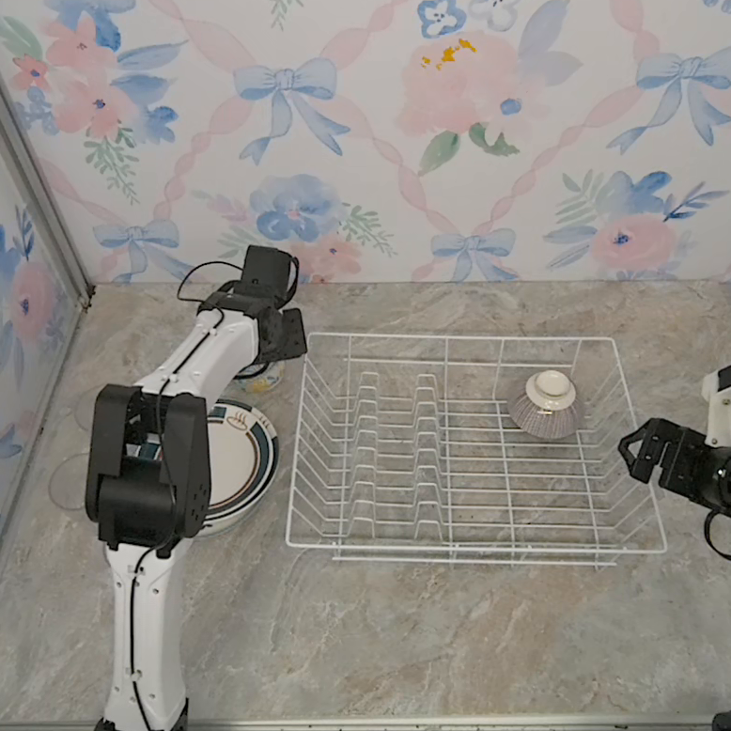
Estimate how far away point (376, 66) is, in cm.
95.8
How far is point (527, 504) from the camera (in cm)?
97.3
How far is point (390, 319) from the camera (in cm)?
118.1
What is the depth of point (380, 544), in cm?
93.1
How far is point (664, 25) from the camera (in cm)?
92.0
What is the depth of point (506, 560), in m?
0.922
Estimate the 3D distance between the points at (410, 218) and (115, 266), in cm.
52.4
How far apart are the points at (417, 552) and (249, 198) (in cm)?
60.7
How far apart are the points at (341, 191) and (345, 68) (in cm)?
20.3
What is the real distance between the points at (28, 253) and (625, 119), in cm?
92.7
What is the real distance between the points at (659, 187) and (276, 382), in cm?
67.1
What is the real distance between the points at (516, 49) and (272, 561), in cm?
75.3
